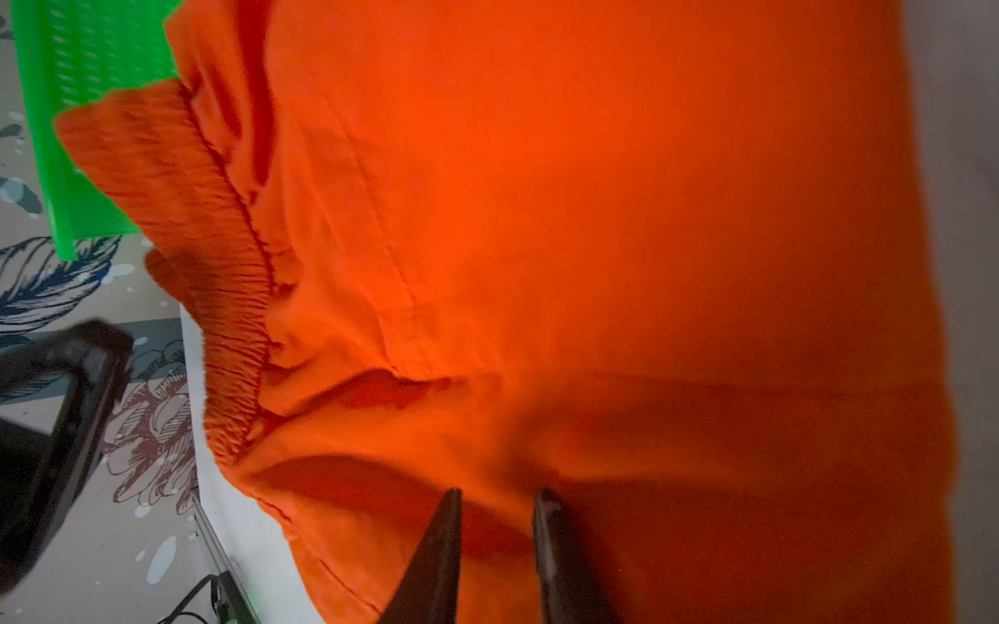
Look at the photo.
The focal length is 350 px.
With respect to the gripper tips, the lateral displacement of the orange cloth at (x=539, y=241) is 1.1 centimetres to the right.
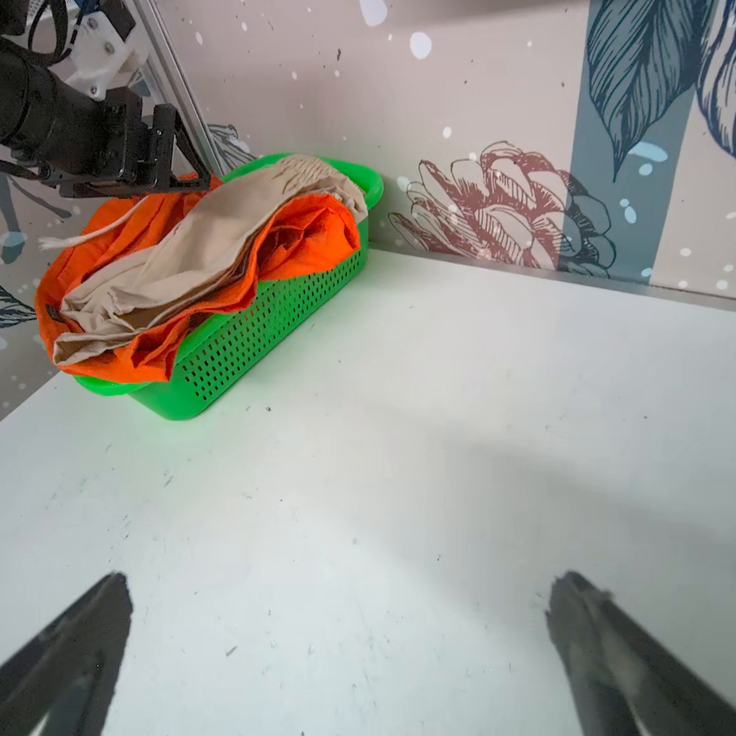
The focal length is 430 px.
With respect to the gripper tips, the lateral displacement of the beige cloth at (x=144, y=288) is 18.6 centimetres to the left.
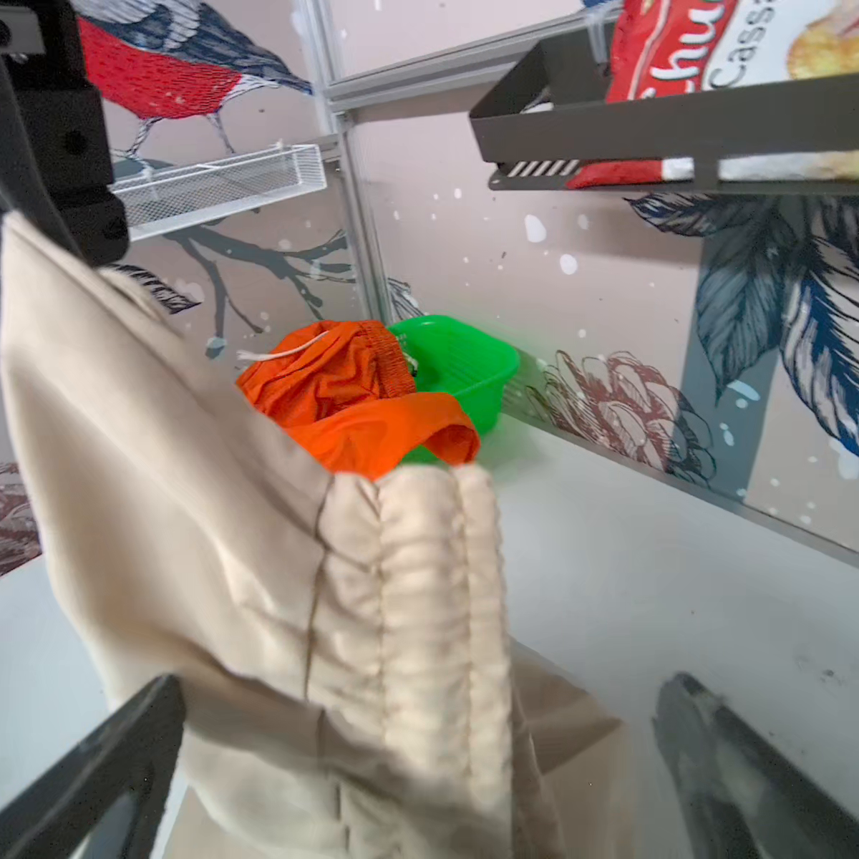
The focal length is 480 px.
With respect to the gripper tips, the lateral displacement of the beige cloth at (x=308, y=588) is 2.1 centimetres to the left.
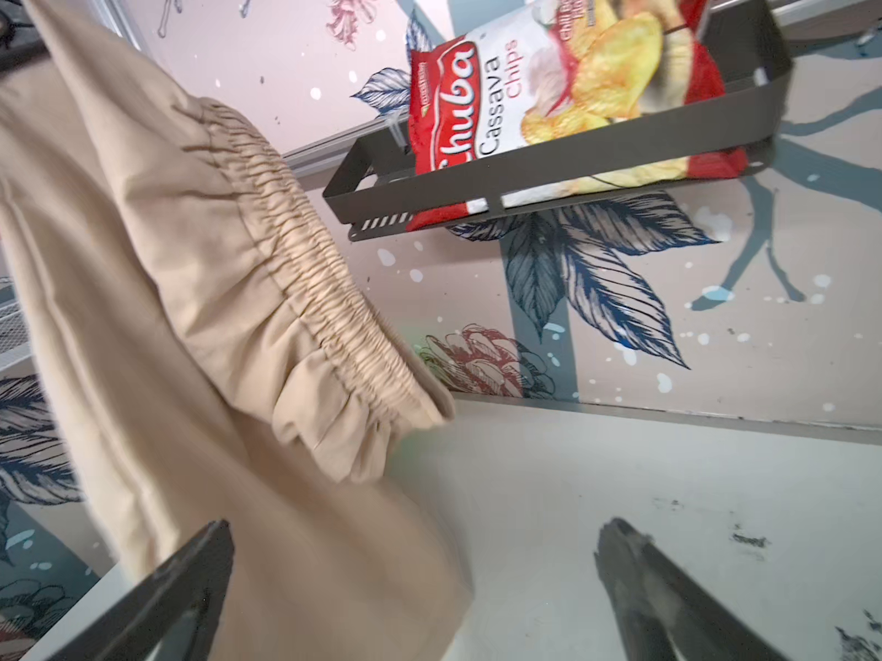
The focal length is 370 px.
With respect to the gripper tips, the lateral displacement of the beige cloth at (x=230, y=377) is 9.4 centimetres to the left.
